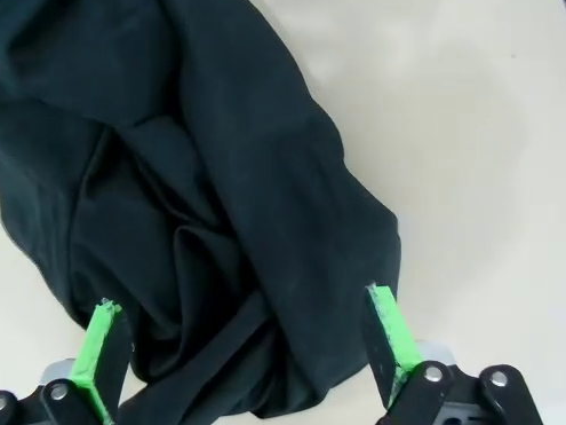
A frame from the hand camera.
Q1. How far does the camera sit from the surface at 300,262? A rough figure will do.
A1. I'd estimate 16 cm.

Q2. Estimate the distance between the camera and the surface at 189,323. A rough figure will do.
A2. I'd say 16 cm.

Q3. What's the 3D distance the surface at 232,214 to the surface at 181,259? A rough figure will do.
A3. That's roughly 3 cm.

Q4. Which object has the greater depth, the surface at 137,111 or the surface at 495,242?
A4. The surface at 495,242 is farther.

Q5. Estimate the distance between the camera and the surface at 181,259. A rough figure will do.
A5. That's 16 cm.

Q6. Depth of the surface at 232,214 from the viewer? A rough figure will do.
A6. It's roughly 15 cm from the lens.

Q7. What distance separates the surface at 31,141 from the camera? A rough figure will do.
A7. I'd say 14 cm.

